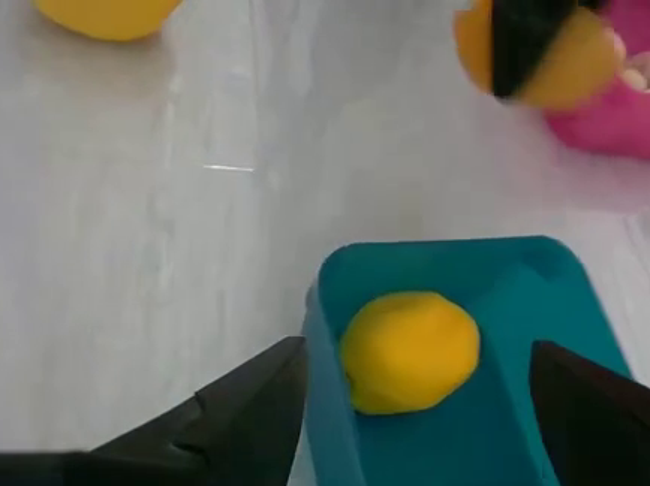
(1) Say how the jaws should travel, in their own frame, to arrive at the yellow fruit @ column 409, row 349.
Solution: right by 0.1 inches, down by 1.4 inches, forward by 2.5 inches
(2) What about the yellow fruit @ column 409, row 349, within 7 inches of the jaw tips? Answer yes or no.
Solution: yes
